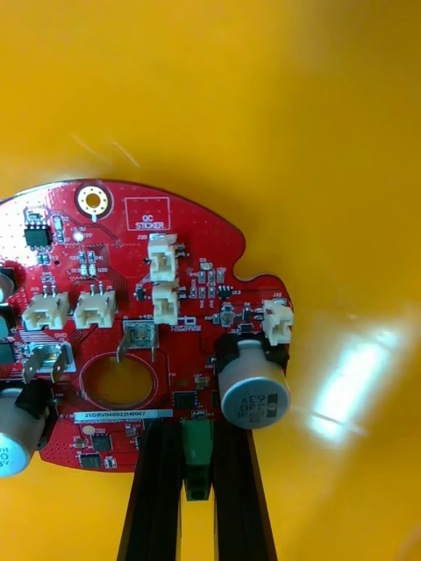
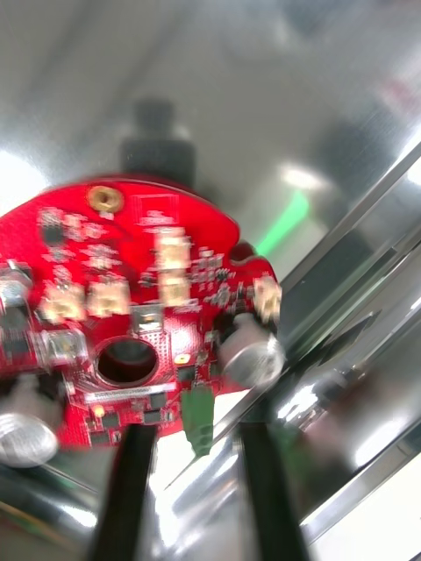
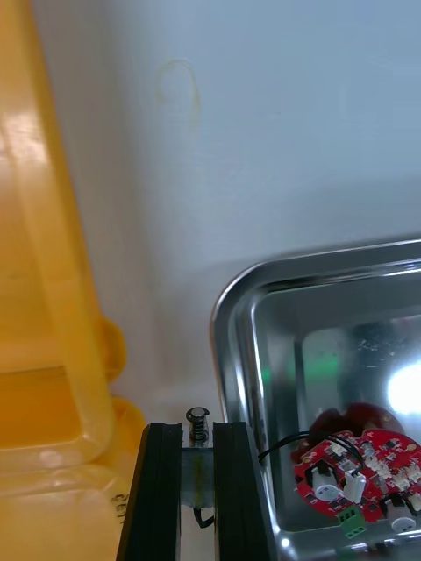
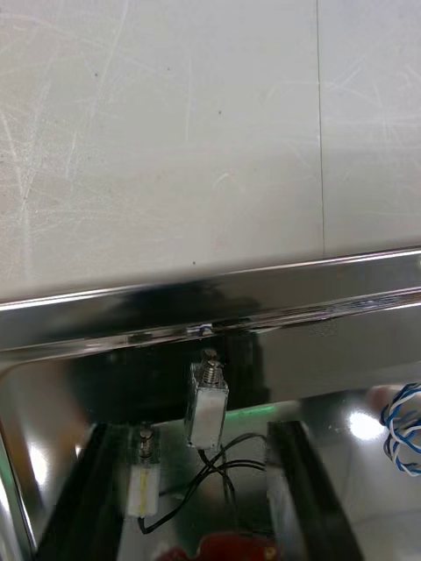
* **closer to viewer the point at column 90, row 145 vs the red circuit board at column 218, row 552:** point at column 90, row 145
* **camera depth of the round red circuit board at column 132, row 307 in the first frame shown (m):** 0.084
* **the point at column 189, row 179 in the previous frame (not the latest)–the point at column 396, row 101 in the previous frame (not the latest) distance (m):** 0.121
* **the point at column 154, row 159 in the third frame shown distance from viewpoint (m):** 0.191
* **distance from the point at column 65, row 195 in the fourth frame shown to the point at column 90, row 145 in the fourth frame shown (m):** 0.017
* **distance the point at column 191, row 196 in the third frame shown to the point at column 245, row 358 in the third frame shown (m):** 0.105
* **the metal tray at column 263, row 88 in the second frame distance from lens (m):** 0.090
